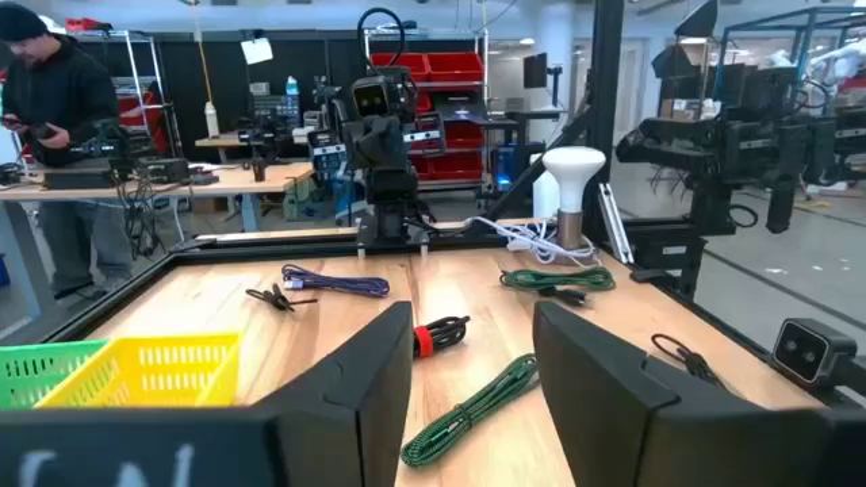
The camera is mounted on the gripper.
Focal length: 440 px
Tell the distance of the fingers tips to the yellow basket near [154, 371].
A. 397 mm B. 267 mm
A

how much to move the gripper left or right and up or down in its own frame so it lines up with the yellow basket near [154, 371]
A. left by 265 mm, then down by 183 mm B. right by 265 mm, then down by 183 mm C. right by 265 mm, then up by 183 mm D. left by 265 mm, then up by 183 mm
A

